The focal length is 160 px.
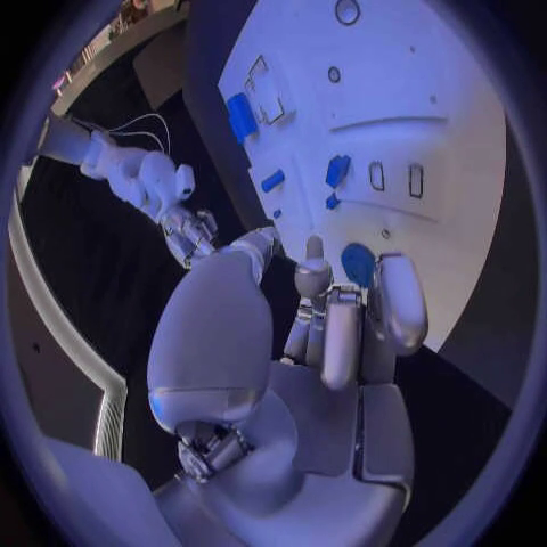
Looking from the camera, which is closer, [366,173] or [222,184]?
[366,173]

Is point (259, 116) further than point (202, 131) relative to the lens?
No

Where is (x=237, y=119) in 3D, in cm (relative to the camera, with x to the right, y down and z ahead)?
(-6.1, -20.4, 19.9)

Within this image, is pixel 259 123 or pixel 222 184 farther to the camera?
pixel 222 184

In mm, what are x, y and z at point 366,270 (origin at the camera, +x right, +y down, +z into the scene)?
(120, -4, 181)

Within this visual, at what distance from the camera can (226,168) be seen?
1.473 feet

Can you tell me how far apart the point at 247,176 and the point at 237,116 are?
16.2 centimetres

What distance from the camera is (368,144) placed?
0.351 ft

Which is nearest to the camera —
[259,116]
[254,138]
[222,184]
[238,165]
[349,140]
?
[349,140]

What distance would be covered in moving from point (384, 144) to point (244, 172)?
1.131 ft

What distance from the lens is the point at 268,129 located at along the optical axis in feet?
0.663

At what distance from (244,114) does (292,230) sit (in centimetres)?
19.5

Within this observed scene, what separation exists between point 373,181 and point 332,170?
43 mm

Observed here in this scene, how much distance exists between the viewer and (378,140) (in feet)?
0.319

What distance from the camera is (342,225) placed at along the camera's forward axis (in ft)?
0.643

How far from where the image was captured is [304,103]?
0.132 meters

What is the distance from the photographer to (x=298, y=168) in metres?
0.203

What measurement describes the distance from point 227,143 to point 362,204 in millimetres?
368

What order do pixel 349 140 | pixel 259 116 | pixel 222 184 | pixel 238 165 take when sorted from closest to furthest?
1. pixel 349 140
2. pixel 259 116
3. pixel 238 165
4. pixel 222 184

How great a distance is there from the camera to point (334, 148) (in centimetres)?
14.0

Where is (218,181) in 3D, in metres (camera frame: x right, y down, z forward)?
(-0.233, -0.306, 0.566)

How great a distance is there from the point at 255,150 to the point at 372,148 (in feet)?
0.731

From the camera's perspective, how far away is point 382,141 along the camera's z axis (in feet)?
0.313
